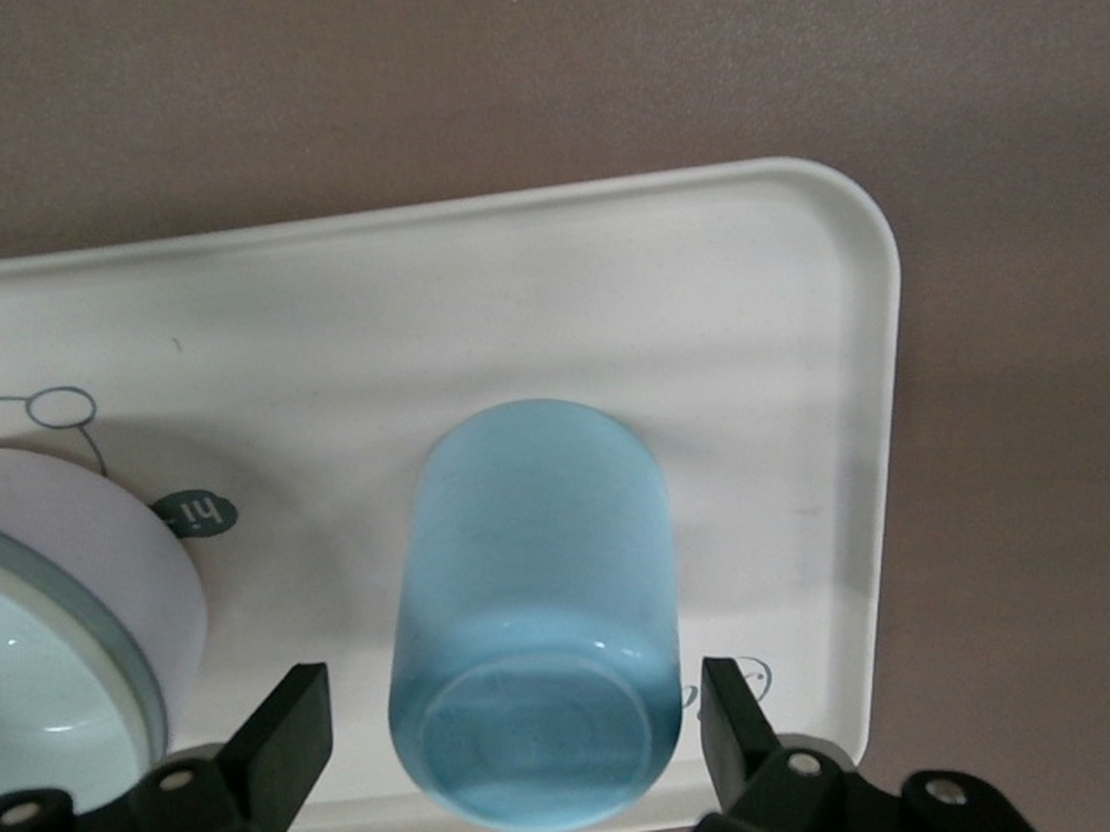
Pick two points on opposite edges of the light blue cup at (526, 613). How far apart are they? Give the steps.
Real size: about 5.6 cm
Edge pixels: (401, 600), (677, 629)
Size in the image = sqrt((677 - 401)^2 + (629 - 600)^2) = 278 px
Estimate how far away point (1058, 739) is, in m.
0.242
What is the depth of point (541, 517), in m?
0.141
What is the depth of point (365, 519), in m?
0.198
